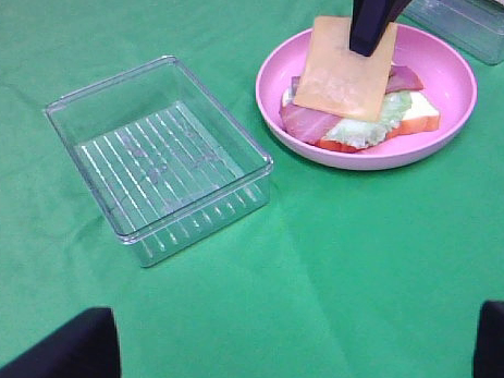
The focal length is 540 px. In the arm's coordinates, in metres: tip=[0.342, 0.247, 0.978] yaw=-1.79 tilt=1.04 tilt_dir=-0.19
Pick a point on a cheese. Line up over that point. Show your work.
Cheese: pixel (342, 82)
Spot straight below the gripper: below the image
Offset right in the image ~ 0.038 m
Offset up in the image ~ 0.338 m
Image right, in the arm's axes = (cos(yaw), sin(yaw)) = (cos(-1.79), sin(-1.79)) = (-0.217, -0.976)
Image up, in the arm's axes = (-sin(yaw), cos(yaw)) = (0.976, -0.217)
Move = offset right * image right + offset up * image up = 0.038 * (-0.217, -0.976) + 0.338 * (0.976, -0.217) = (0.322, -0.110) m
Target = tip + move = (0.342, 0.247) + (0.322, -0.110) = (0.664, 0.137) m
Length of the move = sqrt(0.322**2 + (-0.110)**2) = 0.340 m
Already lined up (within 0.02 m)? 0.340 >= 0.02, so no
